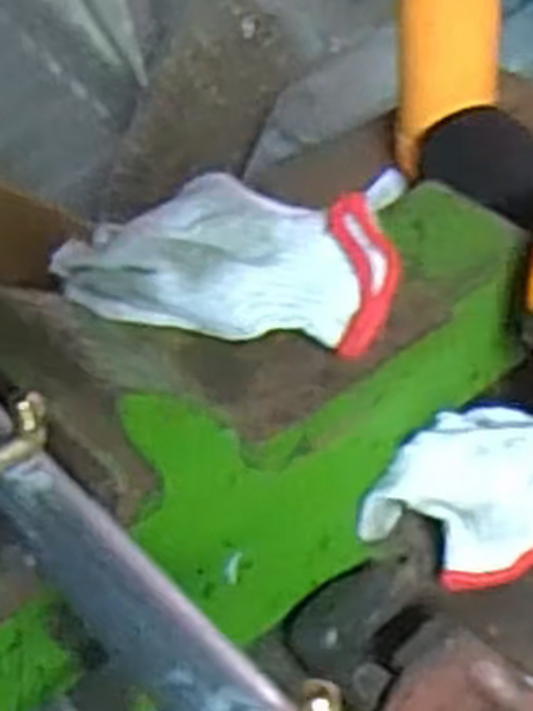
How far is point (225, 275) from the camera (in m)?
0.613
